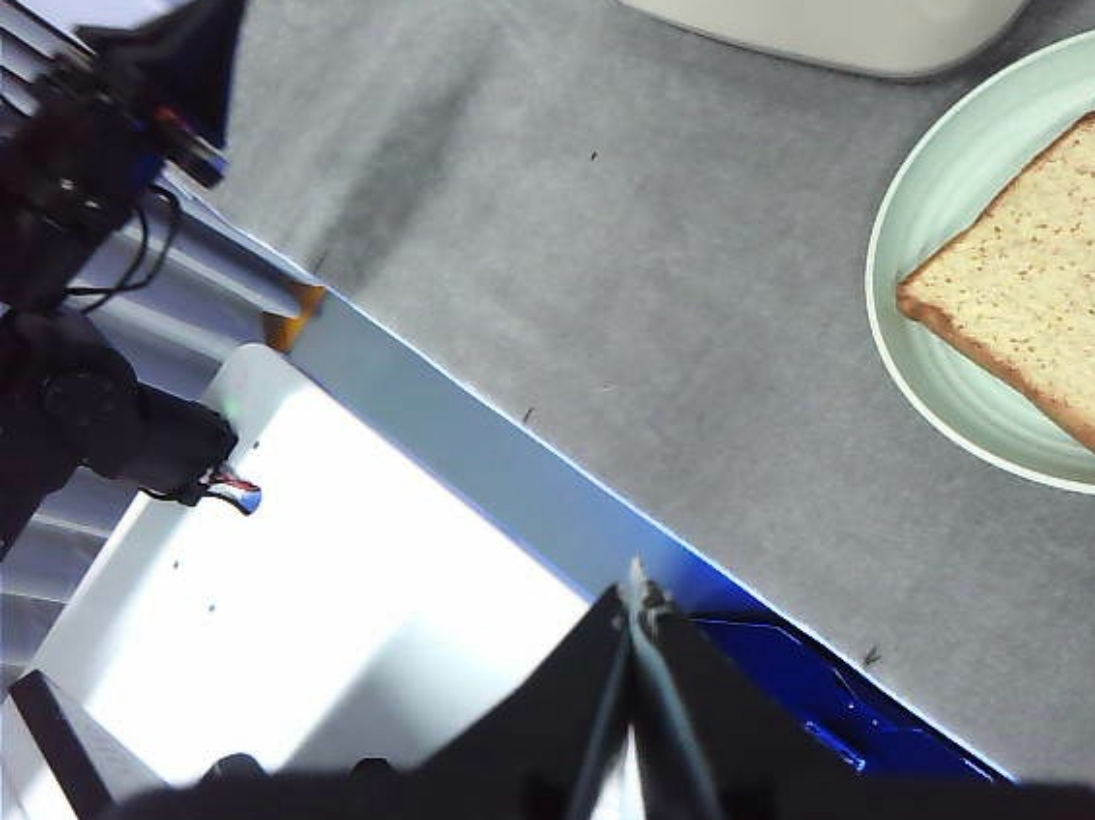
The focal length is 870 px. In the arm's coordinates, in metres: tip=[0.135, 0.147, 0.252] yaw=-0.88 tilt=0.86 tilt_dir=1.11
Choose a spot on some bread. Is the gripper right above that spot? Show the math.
Bread: at (1094, 289)
Where the gripper would land: (901, 729)
Gap right in the picture ≈ 0.093 m
Gap up in the picture ≈ 0.154 m
Picture right, in the arm's axes = (cos(yaw), sin(yaw)) = (cos(-0.88), sin(-0.88)) = (0.637, -0.771)
Picture up, in the arm's axes = (-sin(yaw), cos(yaw)) = (0.771, 0.637)
Move = gap right · picture right + gap up · picture up = 0.093 · (0.637, -0.771) + 0.154 · (0.771, 0.637) = (0.178, 0.026) m
Goal = tip + move = (0.135, 0.147) + (0.178, 0.026) = (0.313, 0.173) m
Distance to move = √(0.178² + 0.026²) = 0.180 m
Lined up (within 0.02 m)? 0.180 ≥ 0.02, so no
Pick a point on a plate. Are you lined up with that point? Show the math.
Plate: at (929, 171)
Where the gripper would land: (901, 729)
Gap right in the picture ≈ 0.042 m
Gap up in the picture ≈ 0.228 m
Picture right, in the arm's axes = (cos(yaw), sin(yaw)) = (cos(-0.88), sin(-0.88)) = (0.637, -0.771)
Picture up, in the arm's axes = (-sin(yaw), cos(yaw)) = (0.771, 0.637)
Move = gap right · picture right + gap up · picture up = 0.042 · (0.637, -0.771) + 0.228 · (0.771, 0.637) = (0.203, 0.113) m
Goal = tip + move = (0.135, 0.147) + (0.203, 0.113) = (0.338, 0.260) m
Distance to move = √(0.203² + 0.113²) = 0.232 m
Lined up (within 0.02 m)? 0.232 ≥ 0.02, so no
